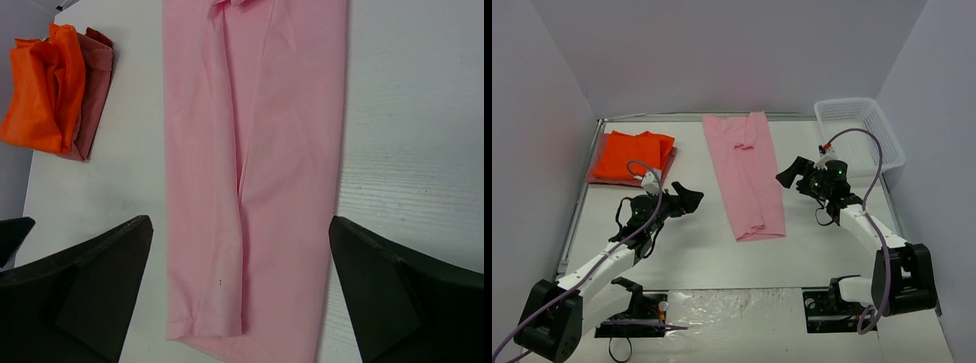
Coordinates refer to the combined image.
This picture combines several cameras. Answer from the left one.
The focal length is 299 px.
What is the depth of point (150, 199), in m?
0.399
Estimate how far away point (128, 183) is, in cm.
43.6
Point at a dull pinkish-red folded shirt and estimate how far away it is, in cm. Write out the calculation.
Pixel: (94, 98)
Edges: (74, 159), (100, 33)
Size in pixels = √((100 - 74)² + (159 - 33)²) = 129 px
Physical size ≈ 22.6 cm
Depth = focal length · physical size / size in pixels = 299 · 22.6 / 129 = 52.4 cm
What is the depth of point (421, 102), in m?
0.221
